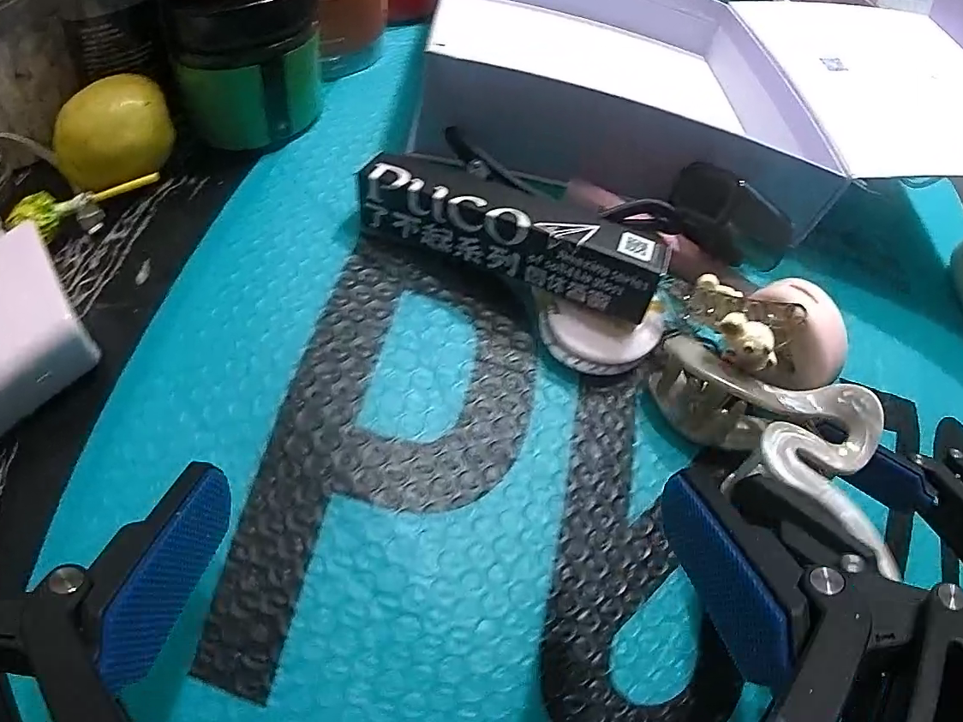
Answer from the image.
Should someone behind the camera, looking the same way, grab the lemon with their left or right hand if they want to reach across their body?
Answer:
right
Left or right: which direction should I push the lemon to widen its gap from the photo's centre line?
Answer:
left
